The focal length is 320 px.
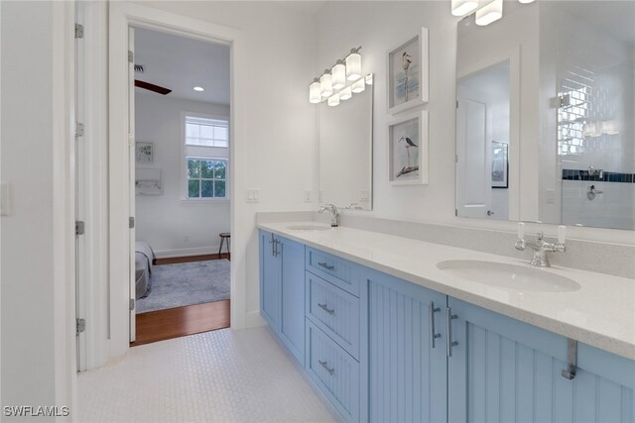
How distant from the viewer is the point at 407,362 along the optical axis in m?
1.08

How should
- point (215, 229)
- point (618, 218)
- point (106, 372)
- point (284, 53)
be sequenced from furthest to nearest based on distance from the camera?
point (215, 229) → point (284, 53) → point (106, 372) → point (618, 218)

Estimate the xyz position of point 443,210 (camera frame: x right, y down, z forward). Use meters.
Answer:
(0.65, -0.01, 1.65)

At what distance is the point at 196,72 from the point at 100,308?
330 centimetres

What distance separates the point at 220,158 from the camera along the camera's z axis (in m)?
5.82

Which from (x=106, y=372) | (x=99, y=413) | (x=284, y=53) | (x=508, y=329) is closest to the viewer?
(x=508, y=329)

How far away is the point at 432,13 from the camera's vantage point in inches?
66.3

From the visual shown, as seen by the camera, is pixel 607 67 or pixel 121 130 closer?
pixel 607 67

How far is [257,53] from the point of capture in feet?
8.55

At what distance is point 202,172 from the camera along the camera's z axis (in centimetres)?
570

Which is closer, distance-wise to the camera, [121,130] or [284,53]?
[121,130]

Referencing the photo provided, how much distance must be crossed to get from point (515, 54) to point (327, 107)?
1572 millimetres

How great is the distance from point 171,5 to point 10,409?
2.48m

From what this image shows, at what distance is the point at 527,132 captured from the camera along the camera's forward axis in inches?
48.9

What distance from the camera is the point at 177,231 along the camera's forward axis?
5430mm

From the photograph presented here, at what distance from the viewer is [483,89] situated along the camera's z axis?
1.42 m

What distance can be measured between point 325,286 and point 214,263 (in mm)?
3704

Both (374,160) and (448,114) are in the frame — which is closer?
(448,114)

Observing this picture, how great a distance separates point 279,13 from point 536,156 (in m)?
2.38

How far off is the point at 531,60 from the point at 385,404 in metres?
1.43

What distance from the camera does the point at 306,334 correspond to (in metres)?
1.79

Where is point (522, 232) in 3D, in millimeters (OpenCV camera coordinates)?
(735, 75, 1137)

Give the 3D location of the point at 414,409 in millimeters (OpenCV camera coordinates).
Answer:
(323, 662, 1057)
